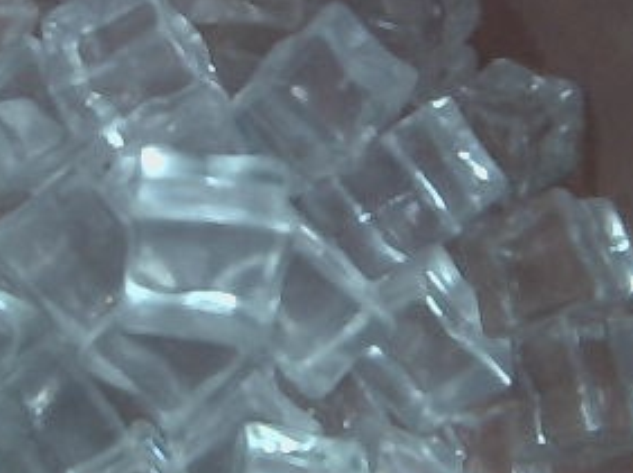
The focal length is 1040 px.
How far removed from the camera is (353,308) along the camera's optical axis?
18.1 centimetres

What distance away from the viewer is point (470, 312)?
0.18 m

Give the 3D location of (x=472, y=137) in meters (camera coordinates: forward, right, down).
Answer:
(0.181, 0.027, -0.017)

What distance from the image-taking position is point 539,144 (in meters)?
0.18

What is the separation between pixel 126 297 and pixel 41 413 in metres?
0.04

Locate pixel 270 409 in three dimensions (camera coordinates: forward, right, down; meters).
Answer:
(0.181, -0.008, 0.030)

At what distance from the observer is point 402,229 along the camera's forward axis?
180 millimetres

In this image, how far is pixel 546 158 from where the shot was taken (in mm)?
186

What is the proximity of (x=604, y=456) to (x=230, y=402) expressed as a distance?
6.7 centimetres

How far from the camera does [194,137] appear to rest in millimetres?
170

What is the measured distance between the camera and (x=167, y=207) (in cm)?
14.5

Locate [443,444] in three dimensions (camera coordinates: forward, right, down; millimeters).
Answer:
(193, 22, 37)

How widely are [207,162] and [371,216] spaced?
3.8 cm

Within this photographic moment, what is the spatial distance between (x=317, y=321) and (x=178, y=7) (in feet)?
0.19

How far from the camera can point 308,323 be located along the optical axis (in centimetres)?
18.0

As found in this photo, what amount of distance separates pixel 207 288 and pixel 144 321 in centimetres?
1.0

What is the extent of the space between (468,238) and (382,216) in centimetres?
1.6

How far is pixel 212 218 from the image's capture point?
146mm
